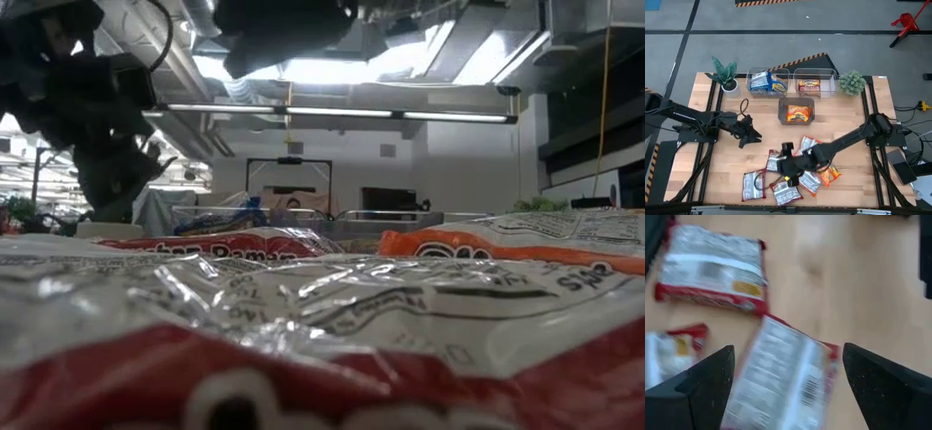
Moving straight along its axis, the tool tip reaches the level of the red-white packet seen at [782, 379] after 6.2 cm.
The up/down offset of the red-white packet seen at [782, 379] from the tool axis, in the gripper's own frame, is 6.2 cm down.
